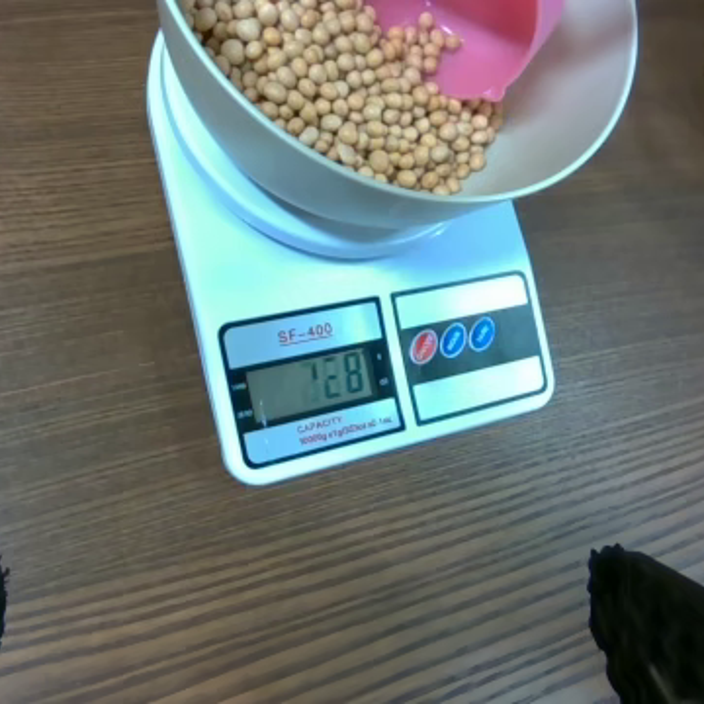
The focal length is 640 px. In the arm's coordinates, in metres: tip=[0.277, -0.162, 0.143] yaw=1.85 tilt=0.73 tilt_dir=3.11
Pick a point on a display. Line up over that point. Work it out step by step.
Display: pixel (300, 388)
Going straight down, the gripper lands at: (198, 531)
Gap right in the picture: about 0.034 m
Gap up in the picture: about 0.055 m
Picture right, in the arm's axes = (cos(yaw), sin(yaw)) = (cos(1.85), sin(1.85)) = (-0.276, 0.961)
Picture up, in the arm's axes = (-sin(yaw), cos(yaw)) = (-0.961, -0.276)
Move = gap right * picture right + gap up * picture up = 0.034 * (-0.276, 0.961) + 0.055 * (-0.961, -0.276) = (-0.062, 0.017) m
Goal = tip + move = (0.277, -0.162) + (-0.062, 0.017) = (0.215, -0.145) m
Distance to move = sqrt((-0.062)^2 + 0.017^2) = 0.064 m
Lined up to begin with (within 0.02 m)? 0.064 >= 0.02, so no
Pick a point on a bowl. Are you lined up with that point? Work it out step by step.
Bowl: pixel (566, 100)
Going straight down, the gripper lands at: (198, 531)
Gap right in the picture: about 0.115 m
Gap up in the picture: about 0.154 m
Picture right, in the arm's axes = (cos(yaw), sin(yaw)) = (cos(1.85), sin(1.85)) = (-0.276, 0.961)
Picture up, in the arm's axes = (-sin(yaw), cos(yaw)) = (-0.961, -0.276)
Move = gap right * picture right + gap up * picture up = 0.115 * (-0.276, 0.961) + 0.154 * (-0.961, -0.276) = (-0.180, 0.068) m
Goal = tip + move = (0.277, -0.162) + (-0.180, 0.068) = (0.097, -0.094) m
Distance to move = sqrt((-0.180)^2 + 0.068^2) = 0.192 m
Lined up (within 0.02 m)? 0.192 >= 0.02, so no
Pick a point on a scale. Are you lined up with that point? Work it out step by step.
Scale: pixel (374, 349)
Going straight down, the gripper lands at: (198, 531)
Gap right in the picture: about 0.064 m
Gap up in the picture: about 0.072 m
Picture right, in the arm's axes = (cos(yaw), sin(yaw)) = (cos(1.85), sin(1.85)) = (-0.276, 0.961)
Picture up, in the arm's axes = (-sin(yaw), cos(yaw)) = (-0.961, -0.276)
Move = gap right * picture right + gap up * picture up = 0.064 * (-0.276, 0.961) + 0.072 * (-0.961, -0.276) = (-0.087, 0.042) m
Goal = tip + move = (0.277, -0.162) + (-0.087, 0.042) = (0.190, -0.120) m
Distance to move = sqrt((-0.087)^2 + 0.042^2) = 0.097 m
Lined up (within 0.02 m)? 0.097 >= 0.02, so no
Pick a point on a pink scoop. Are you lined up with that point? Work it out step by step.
Pink scoop: pixel (503, 28)
Going straight down, the gripper lands at: (198, 531)
Gap right in the picture: about 0.089 m
Gap up in the picture: about 0.176 m
Picture right, in the arm's axes = (cos(yaw), sin(yaw)) = (cos(1.85), sin(1.85)) = (-0.276, 0.961)
Picture up, in the arm's axes = (-sin(yaw), cos(yaw)) = (-0.961, -0.276)
Move = gap right * picture right + gap up * picture up = 0.089 * (-0.276, 0.961) + 0.176 * (-0.961, -0.276) = (-0.194, 0.037) m
Goal = tip + move = (0.277, -0.162) + (-0.194, 0.037) = (0.083, -0.125) m
Distance to move = sqrt((-0.194)^2 + 0.037^2) = 0.197 m
Lined up (within 0.02 m)? 0.197 >= 0.02, so no
